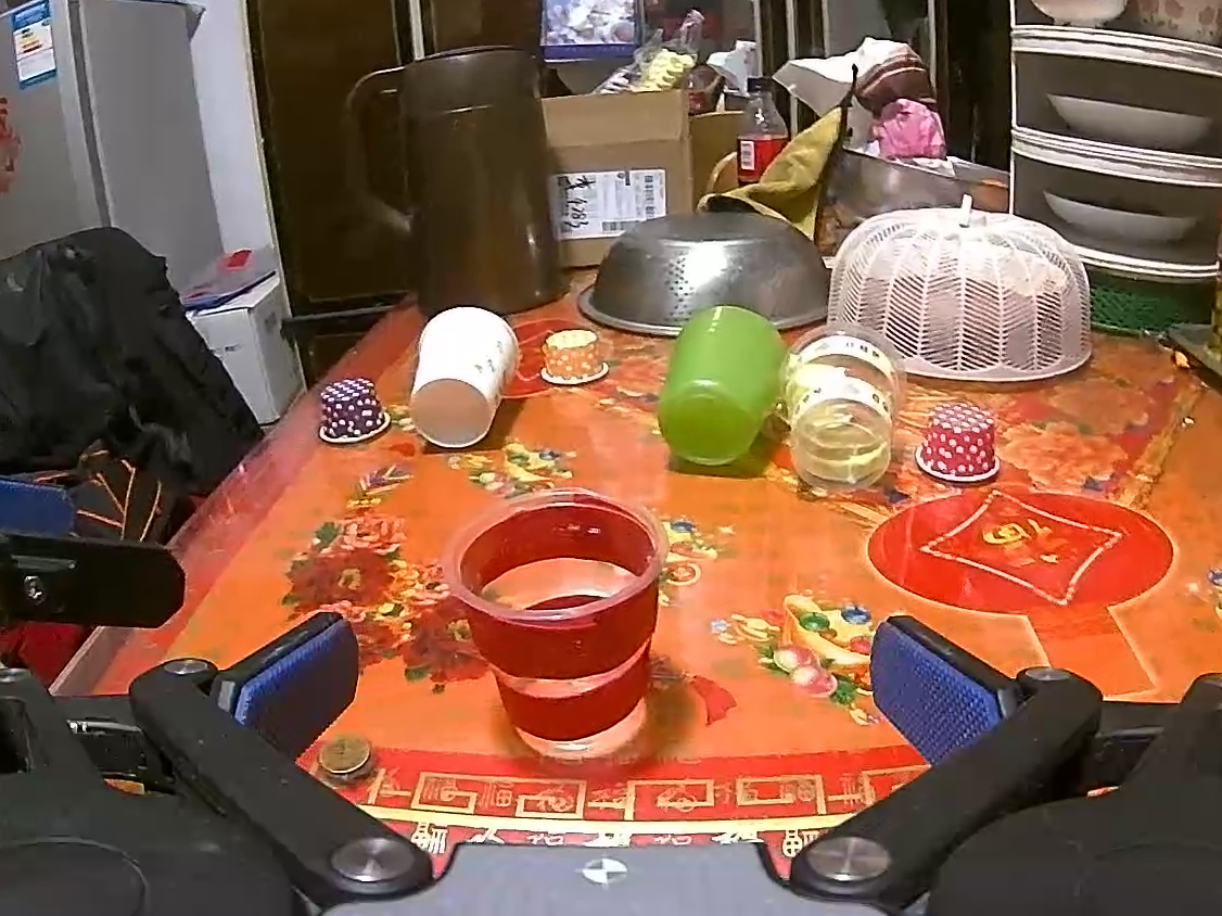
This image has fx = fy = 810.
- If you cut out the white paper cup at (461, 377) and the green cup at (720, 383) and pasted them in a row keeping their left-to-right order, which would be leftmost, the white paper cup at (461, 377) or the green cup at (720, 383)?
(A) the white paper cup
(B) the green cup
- (A)
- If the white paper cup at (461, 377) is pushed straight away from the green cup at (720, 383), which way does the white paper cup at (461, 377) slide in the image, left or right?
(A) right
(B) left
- (B)
